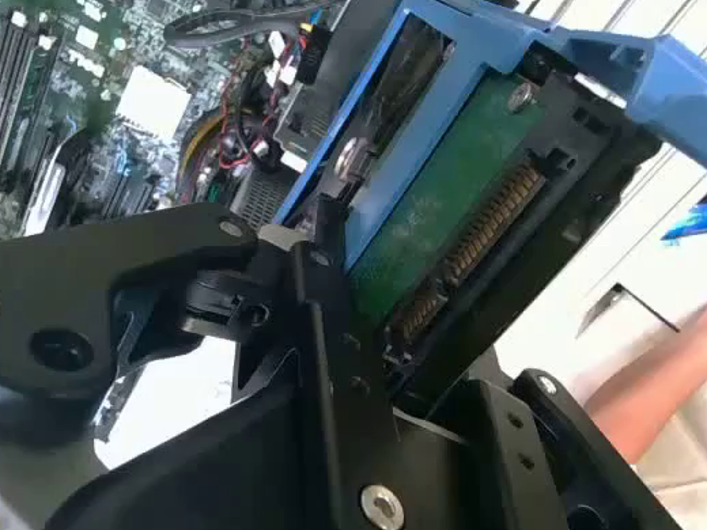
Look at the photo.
Please tell me whether point (649, 235) or point (163, 220) is farther from the camera. Tell me briefly. My answer is point (649, 235).
I'd like the distance from the camera to point (583, 128). A rough figure will do. Tell me briefly. I'd say 9 cm.
How far from the camera would you say point (87, 131) is? A rough figure will do. Tell me briefly. Looks like 42 cm.
between point (555, 333) and point (464, 527) which is further from camera
Tell me briefly. That would be point (555, 333).
Looking at this photo, what's the depth of point (261, 491)? A rough figure will do. Tell me briefly. The depth is 7 cm.
How far apart are point (163, 220) and point (649, 235) in real space, point to point? A rough figure will do. Tell me briefly. Somewhere around 51 cm.
